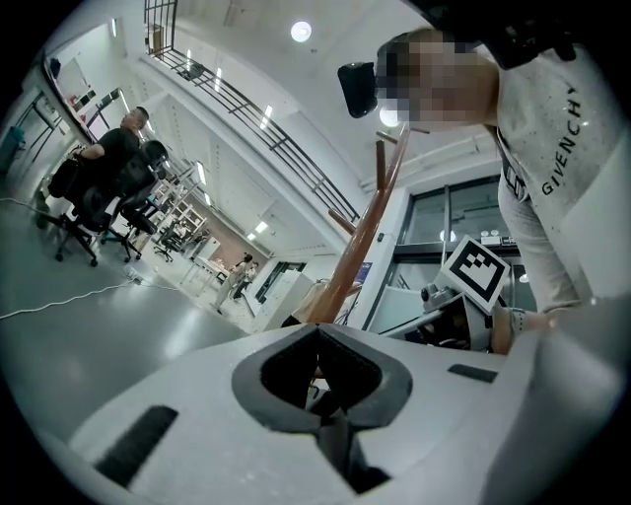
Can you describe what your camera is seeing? A tilted fisheye view of a large indoor workspace shows a person in a light top close by, a brown wooden stand with pegs, and someone in dark clothes on an office chair in the background.
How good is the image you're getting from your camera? The room is brightly lit by ceiling lights, but the view has strong fisheye distortion, dark corners, and a pixelated patch over the nearby person's face.
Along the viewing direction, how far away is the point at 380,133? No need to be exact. The distance from the camera to the point at 380,133 is 0.4 m.
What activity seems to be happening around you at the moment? Handling a gripper near a wooden stand
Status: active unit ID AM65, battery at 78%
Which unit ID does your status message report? The unit ID is AM65.
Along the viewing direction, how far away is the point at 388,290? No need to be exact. The point at 388,290 has a depth from the camera of 2.6 m.
